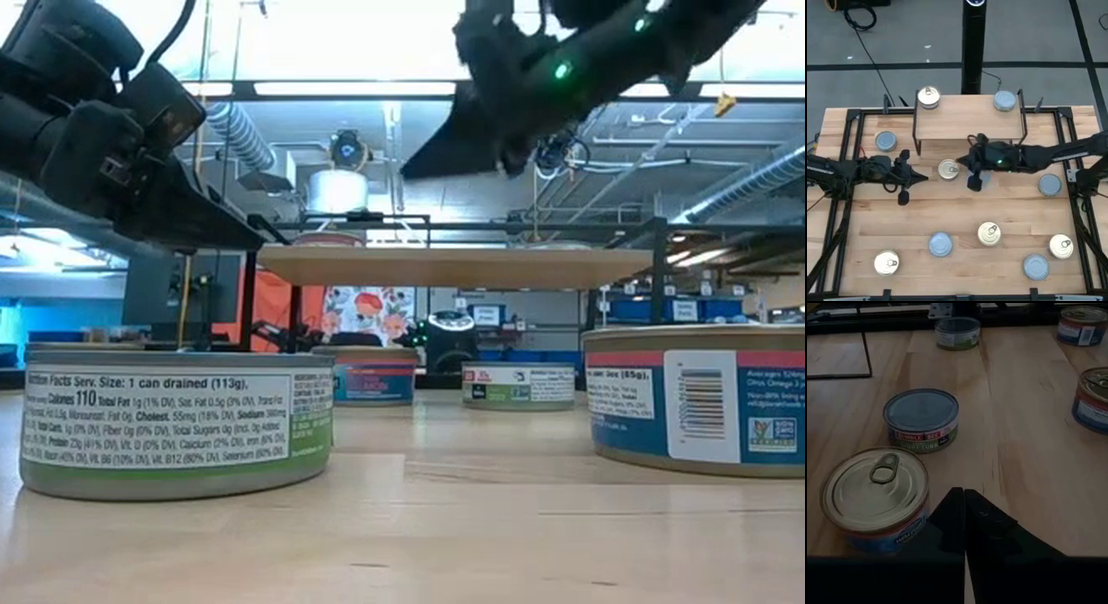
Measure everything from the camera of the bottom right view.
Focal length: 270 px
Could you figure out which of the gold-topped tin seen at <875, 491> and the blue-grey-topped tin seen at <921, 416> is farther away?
The blue-grey-topped tin.
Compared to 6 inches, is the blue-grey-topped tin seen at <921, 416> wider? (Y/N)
N.
